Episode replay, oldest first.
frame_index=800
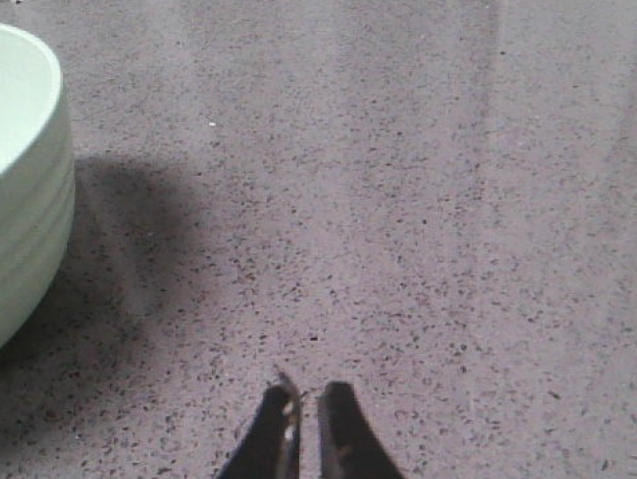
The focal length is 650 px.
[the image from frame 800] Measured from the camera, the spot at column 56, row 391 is 24.9 cm away.
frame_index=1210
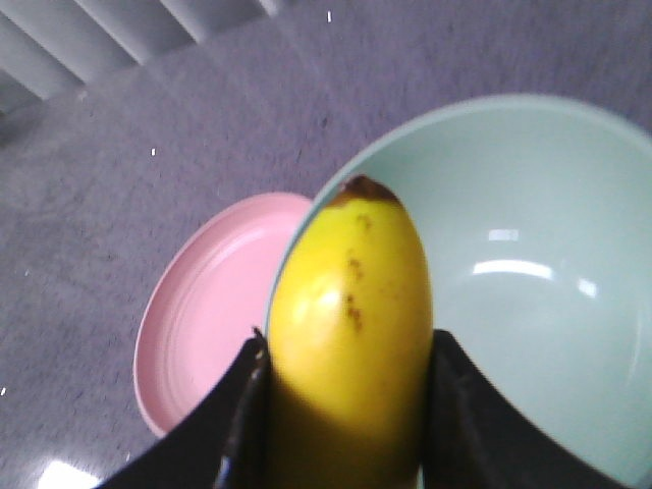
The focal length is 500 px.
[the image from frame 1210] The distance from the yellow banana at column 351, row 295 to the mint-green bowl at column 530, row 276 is 21.9 cm.
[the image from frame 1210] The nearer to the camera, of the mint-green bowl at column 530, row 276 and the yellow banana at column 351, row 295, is the yellow banana.
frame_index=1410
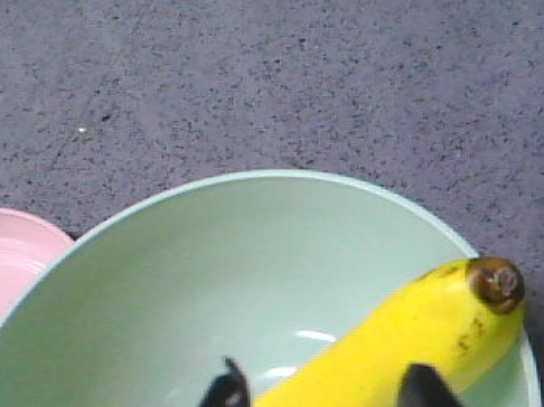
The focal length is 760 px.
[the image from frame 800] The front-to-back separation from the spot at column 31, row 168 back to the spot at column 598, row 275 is 7.0 cm.
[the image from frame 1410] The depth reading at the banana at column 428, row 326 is 23.4 cm.
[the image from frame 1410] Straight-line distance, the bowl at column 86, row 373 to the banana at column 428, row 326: 15.4 cm.
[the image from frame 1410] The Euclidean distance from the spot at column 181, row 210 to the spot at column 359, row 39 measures 24.2 cm.
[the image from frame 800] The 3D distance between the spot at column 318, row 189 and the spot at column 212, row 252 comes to 6.6 cm.
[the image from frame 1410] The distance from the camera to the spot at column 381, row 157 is 43.2 cm.
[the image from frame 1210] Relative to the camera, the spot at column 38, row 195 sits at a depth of 80.1 cm.
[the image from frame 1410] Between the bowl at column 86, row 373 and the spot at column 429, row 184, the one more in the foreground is the bowl at column 86, row 373.
